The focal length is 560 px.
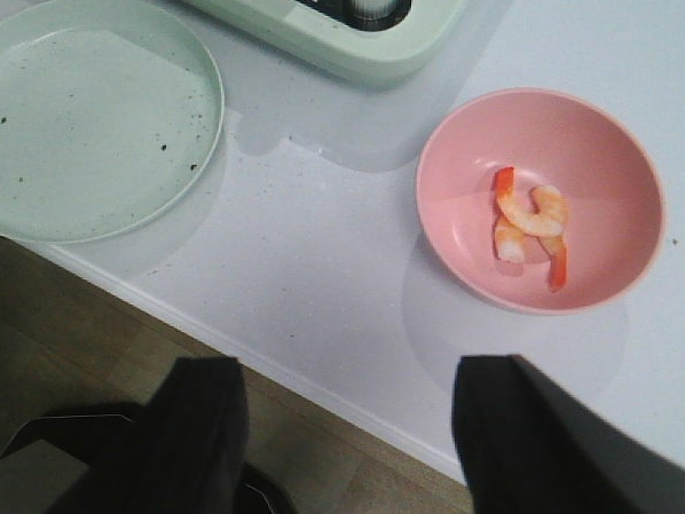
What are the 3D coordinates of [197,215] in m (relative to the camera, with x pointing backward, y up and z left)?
(-0.362, 0.027, 0.093)

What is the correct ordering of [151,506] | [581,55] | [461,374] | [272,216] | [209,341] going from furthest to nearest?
[581,55]
[272,216]
[209,341]
[461,374]
[151,506]

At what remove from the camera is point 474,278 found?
1.102 feet

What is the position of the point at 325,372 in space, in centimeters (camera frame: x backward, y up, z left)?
(-33.4, -6.8, 1.0)

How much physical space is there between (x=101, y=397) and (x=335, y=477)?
45.6 cm

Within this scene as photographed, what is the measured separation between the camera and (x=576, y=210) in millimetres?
353

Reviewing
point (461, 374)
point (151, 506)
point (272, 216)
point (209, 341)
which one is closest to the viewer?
point (151, 506)

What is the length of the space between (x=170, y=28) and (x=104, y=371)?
0.827 m

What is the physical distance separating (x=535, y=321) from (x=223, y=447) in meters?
0.290

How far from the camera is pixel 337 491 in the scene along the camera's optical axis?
1.063 m

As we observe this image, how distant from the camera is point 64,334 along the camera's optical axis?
1076 millimetres

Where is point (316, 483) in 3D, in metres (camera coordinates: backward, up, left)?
(-1.067, -0.423, 0.048)

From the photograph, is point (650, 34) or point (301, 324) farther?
point (650, 34)

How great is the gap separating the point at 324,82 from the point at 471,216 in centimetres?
14.3

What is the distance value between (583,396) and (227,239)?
0.767ft

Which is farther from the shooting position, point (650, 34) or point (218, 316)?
point (650, 34)

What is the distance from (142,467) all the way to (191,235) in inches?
11.42

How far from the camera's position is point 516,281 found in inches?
13.54

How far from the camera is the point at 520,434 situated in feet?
0.301

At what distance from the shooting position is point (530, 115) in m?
0.339

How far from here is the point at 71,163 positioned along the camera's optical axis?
367 mm

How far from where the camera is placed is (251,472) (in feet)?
3.495

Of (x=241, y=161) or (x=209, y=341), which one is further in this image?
(x=241, y=161)
